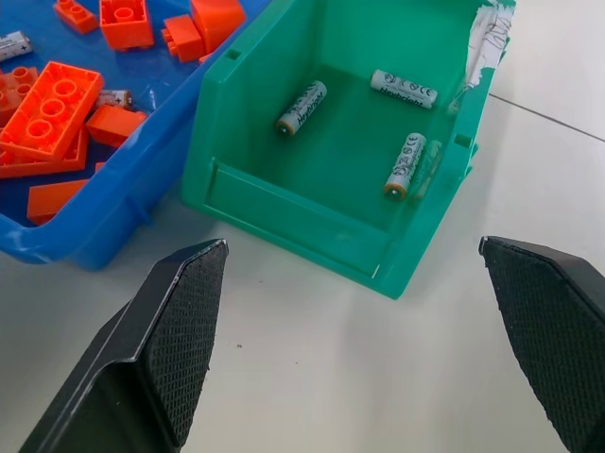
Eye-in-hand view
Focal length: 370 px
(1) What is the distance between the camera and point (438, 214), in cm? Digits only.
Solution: 17.1
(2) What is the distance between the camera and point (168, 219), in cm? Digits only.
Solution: 20.9
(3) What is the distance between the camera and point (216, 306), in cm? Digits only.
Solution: 9.2
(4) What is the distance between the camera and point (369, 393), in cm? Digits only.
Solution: 18.3
